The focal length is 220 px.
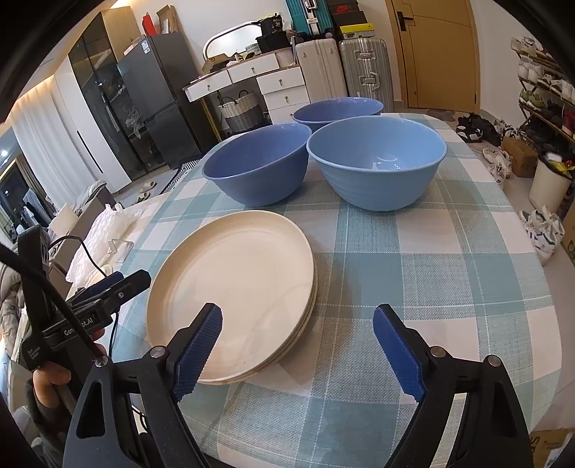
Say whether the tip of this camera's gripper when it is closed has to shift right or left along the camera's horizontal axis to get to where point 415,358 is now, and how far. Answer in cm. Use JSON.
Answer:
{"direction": "right", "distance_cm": 4.4}

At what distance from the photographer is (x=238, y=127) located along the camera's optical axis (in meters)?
1.79

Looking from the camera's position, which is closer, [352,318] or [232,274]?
[352,318]

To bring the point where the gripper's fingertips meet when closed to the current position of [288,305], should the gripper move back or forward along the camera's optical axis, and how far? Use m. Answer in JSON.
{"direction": "forward", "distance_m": 0.088}

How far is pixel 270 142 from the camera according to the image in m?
0.37

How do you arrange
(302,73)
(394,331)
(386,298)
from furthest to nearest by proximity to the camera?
(302,73)
(386,298)
(394,331)

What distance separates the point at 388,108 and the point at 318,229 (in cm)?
182.2

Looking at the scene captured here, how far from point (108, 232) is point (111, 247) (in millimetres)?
72

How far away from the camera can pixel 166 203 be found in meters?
0.48

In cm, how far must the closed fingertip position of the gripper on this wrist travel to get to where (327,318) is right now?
9.1

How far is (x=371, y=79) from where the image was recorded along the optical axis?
1.29m

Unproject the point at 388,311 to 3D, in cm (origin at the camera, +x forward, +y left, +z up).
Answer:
(10.1, -4.5, -3.1)

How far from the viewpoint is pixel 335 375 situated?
0.17m

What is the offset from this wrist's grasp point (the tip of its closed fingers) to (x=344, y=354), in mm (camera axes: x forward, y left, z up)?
(54, -42, -59)

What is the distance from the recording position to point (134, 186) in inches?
91.51

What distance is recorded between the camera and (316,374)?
177 millimetres

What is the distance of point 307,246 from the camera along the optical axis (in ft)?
0.70

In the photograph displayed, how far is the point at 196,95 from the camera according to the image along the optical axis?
4.916ft

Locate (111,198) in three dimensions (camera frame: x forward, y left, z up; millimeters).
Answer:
(1346, 1594, 439)

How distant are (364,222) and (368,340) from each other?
0.15 m

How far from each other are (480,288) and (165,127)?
101.44 inches

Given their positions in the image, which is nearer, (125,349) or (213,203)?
(125,349)

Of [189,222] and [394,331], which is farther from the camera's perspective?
[189,222]

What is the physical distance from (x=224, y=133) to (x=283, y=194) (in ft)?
7.53

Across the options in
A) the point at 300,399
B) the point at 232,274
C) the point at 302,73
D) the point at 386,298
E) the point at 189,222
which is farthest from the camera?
the point at 302,73

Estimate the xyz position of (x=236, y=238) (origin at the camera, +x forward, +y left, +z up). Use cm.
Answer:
(29.0, 8.2, 1.5)

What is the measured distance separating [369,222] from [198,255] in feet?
0.78
